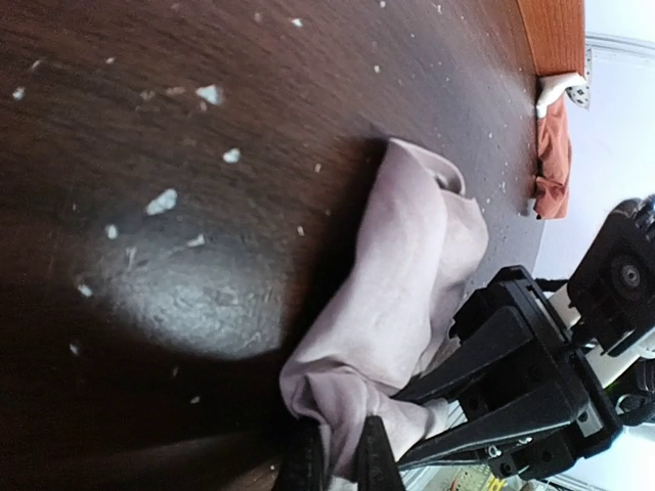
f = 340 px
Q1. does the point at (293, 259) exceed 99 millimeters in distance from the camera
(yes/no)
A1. no

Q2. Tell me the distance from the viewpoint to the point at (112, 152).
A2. 4.2 centimeters

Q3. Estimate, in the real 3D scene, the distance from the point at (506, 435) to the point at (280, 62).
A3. 13.2 centimeters

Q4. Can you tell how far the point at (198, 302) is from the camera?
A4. 6.1 centimeters

